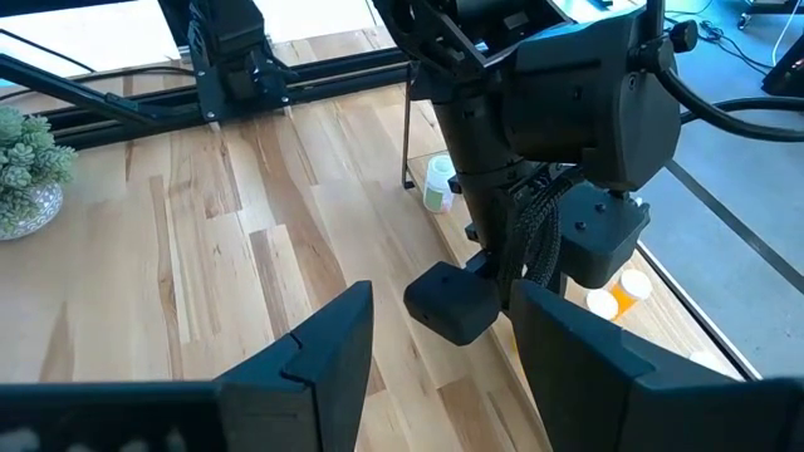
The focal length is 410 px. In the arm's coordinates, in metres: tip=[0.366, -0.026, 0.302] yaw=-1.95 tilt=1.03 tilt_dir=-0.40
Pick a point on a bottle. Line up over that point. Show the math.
Bottle: at (440, 206)
Spot straight below the gripper: below the picture
Offset right in the picture ≈ 0.030 m
Offset up in the picture ≈ 0.249 m
Picture right, in the arm's axes = (cos(yaw), sin(yaw)) = (cos(-1.95), sin(-1.95)) = (-0.370, -0.929)
Picture up, in the arm's axes = (-sin(yaw), cos(yaw)) = (0.929, -0.370)
Move = offset right · picture right + offset up · picture up = 0.030 · (-0.370, -0.929) + 0.249 · (0.929, -0.370) = (0.220, -0.120) m
Target = tip + move = (0.366, -0.026) + (0.220, -0.120) = (0.586, -0.146) m
Distance to move = √(0.220² + (-0.120)²) = 0.251 m
Lined up before moving (within 0.02 m)? 0.251 ≥ 0.02, so no
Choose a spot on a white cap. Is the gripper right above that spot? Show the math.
White cap: at (601, 301)
Spot straight below the gripper: below the picture
Offset right in the picture ≈ 0.156 m
Offset up in the picture ≈ 0.109 m
Picture right, in the arm's axes = (cos(yaw), sin(yaw)) = (cos(-1.95), sin(-1.95)) = (-0.370, -0.929)
Picture up, in the arm's axes = (-sin(yaw), cos(yaw)) = (0.929, -0.370)
Move = offset right · picture right + offset up · picture up = 0.156 · (-0.370, -0.929) + 0.109 · (0.929, -0.370) = (0.044, -0.185) m
Target = tip + move = (0.366, -0.026) + (0.044, -0.185) = (0.410, -0.211) m
Distance to move = √(0.044² + (-0.185)²) = 0.190 m
Lined up (within 0.02 m)? 0.190 ≥ 0.02, so no
